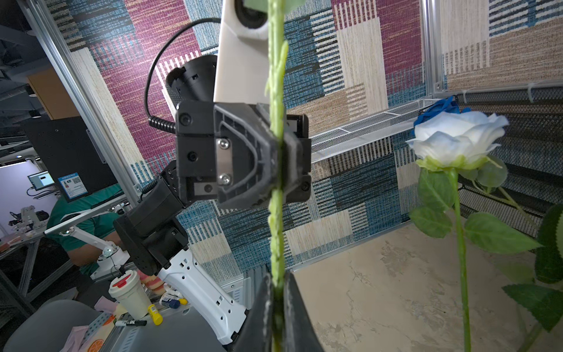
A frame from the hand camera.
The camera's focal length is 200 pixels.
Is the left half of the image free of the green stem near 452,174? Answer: Yes
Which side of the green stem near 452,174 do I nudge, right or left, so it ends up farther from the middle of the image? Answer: Left
